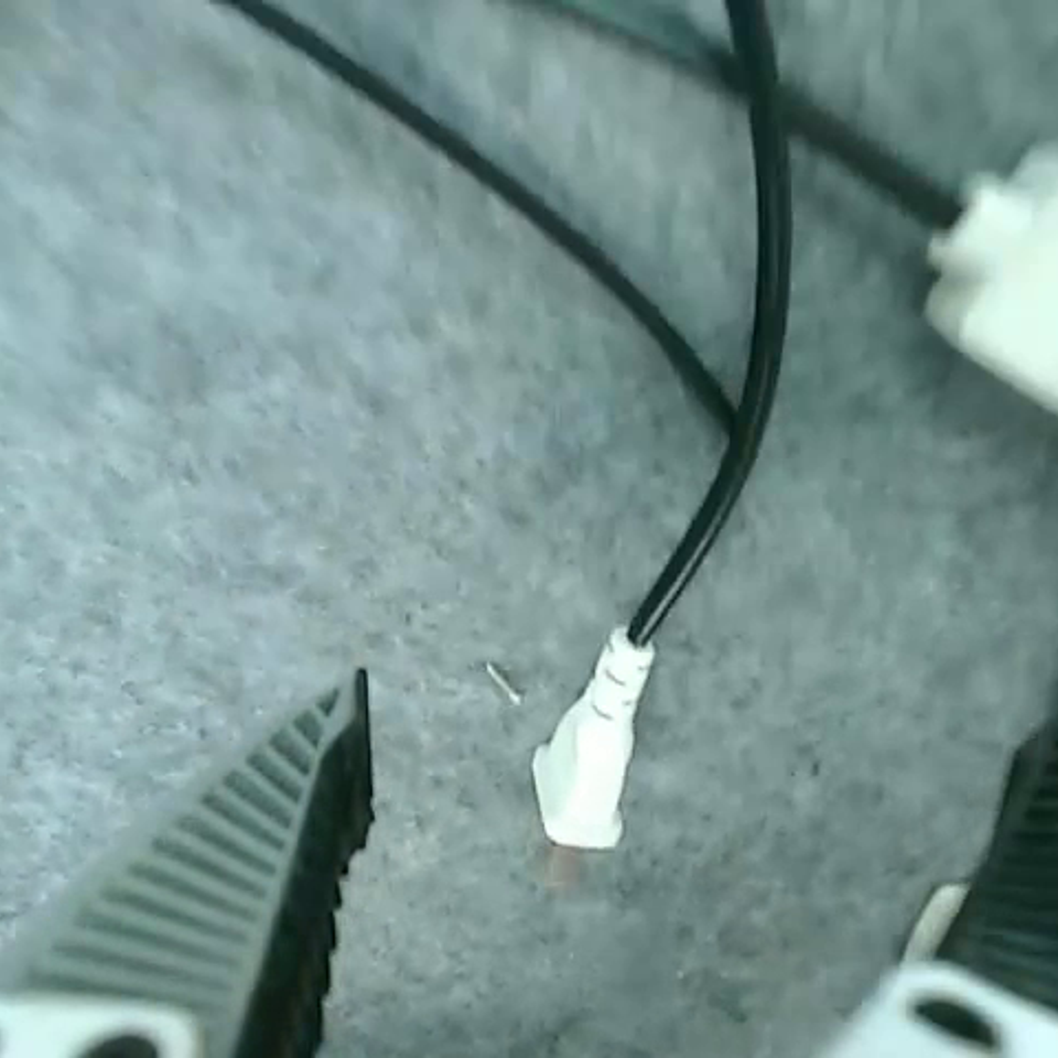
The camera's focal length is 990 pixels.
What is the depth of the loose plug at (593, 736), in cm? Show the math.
Real span ≈ 1.5 cm
Edge pixels: (555, 729), (634, 744)
Apparent span = √((634 − 555)² + (744 − 729)²) = 80 px
Distance from the camera = focal length × real span ÷ apparent span = 990 × 1.5 ÷ 80 = 18.6 cm
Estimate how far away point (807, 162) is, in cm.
14.5
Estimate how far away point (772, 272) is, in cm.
14.9
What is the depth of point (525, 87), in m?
0.14
